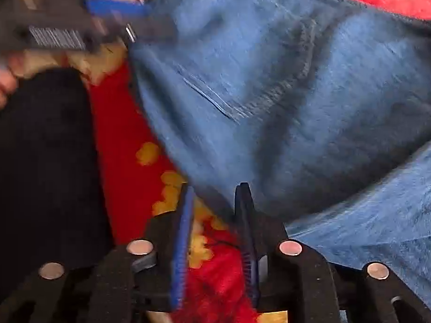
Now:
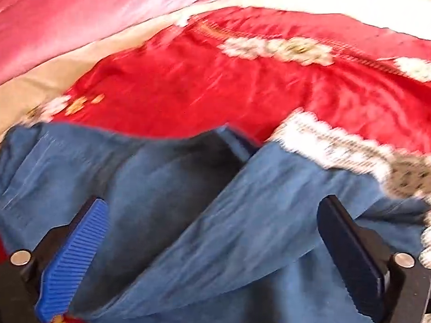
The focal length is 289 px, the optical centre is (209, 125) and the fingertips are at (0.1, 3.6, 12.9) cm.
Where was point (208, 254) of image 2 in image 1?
out of view
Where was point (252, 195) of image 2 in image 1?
out of view
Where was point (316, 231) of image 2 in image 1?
out of view
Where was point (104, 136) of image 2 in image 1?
out of view
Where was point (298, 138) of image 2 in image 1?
out of view
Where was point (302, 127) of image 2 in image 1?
out of view
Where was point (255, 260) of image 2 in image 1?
out of view
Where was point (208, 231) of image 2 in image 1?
out of view
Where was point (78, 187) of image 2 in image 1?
[268, 37]
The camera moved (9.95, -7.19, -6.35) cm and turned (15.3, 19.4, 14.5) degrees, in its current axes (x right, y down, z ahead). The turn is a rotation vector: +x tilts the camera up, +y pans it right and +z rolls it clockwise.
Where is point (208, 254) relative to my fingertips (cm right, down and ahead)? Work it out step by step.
In image 1: out of view, so can't triangulate
Depth by eye ≈ 19.2 cm
Right of the camera ≈ -0.1 cm
Down from the camera ≈ 9.3 cm
Offset = (right, down, depth) - fingertips = (-0.1, 9.3, 19.2) - (0.1, 3.6, 12.9) = (-0.2, 5.7, 6.3) cm
Between the fingers? no
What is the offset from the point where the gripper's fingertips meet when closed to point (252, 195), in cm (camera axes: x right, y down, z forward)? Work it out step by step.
In image 1: out of view, so can't triangulate
Depth by eye ≈ 22.1 cm
Right of the camera ≈ 3.4 cm
Down from the camera ≈ 5.5 cm
Offset = (right, down, depth) - fingertips = (3.4, 5.5, 22.1) - (0.1, 3.6, 12.9) = (3.3, 1.9, 9.2) cm
Between the fingers? no
